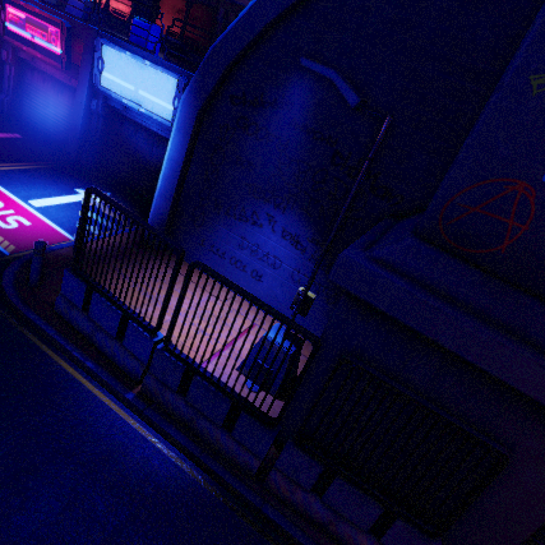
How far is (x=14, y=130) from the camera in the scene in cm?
1595

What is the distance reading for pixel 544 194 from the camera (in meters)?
5.13

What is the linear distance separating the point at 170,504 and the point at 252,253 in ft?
20.0

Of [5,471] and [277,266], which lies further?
[277,266]

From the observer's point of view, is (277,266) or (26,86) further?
(26,86)

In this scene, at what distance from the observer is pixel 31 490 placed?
5.74 m

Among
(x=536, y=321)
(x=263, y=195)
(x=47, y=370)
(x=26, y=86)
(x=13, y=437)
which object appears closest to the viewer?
(x=536, y=321)

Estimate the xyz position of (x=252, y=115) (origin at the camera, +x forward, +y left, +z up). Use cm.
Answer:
(972, 50, 385)

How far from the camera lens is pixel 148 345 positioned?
24.1 feet

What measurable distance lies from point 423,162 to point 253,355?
534 centimetres

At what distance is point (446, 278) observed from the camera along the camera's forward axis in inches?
224

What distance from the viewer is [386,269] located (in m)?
5.77

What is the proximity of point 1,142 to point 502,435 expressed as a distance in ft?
56.7

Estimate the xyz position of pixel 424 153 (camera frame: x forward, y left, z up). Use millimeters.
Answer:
(8293, -3130, 2469)

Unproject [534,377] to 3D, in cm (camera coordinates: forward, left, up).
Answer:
(513, -322, -127)

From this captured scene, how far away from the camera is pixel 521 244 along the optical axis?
540 centimetres

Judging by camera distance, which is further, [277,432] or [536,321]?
[277,432]

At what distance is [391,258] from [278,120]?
518cm

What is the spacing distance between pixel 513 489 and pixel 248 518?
3.88 metres

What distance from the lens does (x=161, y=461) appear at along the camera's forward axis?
22.2 feet

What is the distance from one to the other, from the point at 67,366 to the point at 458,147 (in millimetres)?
8586

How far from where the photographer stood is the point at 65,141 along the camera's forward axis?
16.2m

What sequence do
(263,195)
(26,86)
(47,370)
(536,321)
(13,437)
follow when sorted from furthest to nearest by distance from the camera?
1. (26,86)
2. (263,195)
3. (47,370)
4. (13,437)
5. (536,321)
